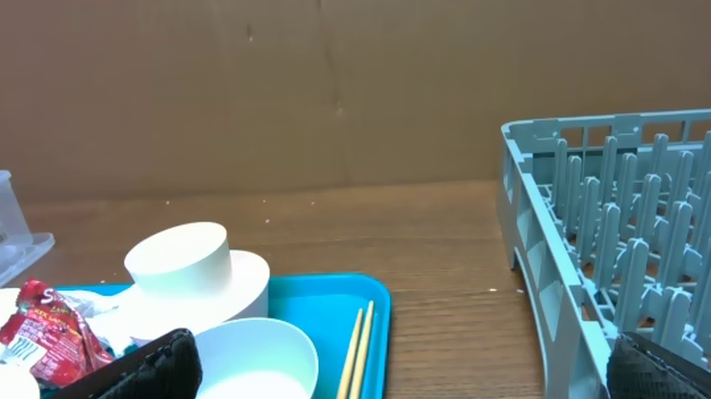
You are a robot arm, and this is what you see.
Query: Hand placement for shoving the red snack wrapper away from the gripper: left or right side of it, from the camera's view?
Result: right
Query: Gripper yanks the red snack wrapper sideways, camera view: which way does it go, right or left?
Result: right
